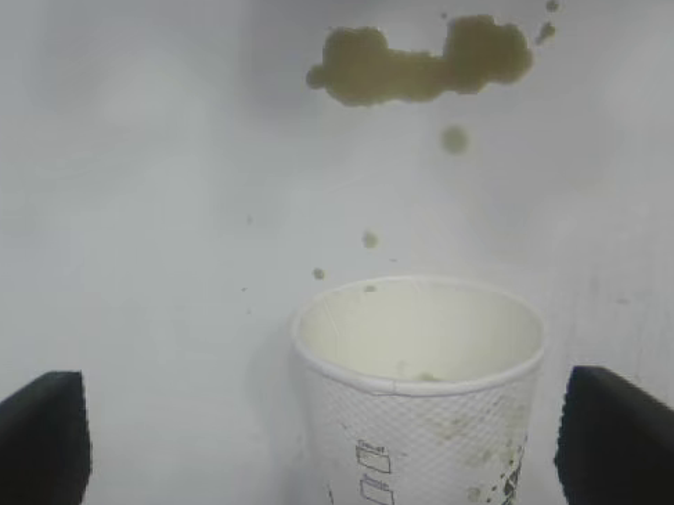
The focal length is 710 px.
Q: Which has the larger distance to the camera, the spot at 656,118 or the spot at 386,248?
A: the spot at 386,248
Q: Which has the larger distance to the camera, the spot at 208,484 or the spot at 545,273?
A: the spot at 208,484
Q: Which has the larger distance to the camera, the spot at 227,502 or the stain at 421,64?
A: the spot at 227,502
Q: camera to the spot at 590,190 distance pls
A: ~0.26 metres
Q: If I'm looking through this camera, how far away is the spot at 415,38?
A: ~0.26 metres
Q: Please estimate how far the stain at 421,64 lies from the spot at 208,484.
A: ~0.22 metres
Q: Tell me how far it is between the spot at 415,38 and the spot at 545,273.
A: ~0.10 metres
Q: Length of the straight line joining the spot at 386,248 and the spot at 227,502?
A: ~0.15 metres
